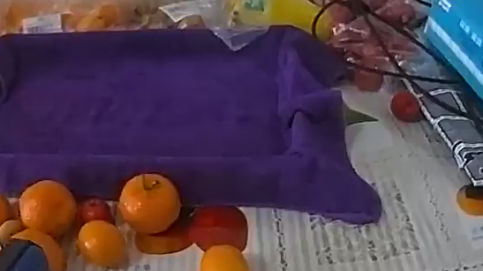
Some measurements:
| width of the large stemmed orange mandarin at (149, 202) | 4.2 centimeters |
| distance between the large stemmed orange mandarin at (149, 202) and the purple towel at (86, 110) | 17.2 centimeters |
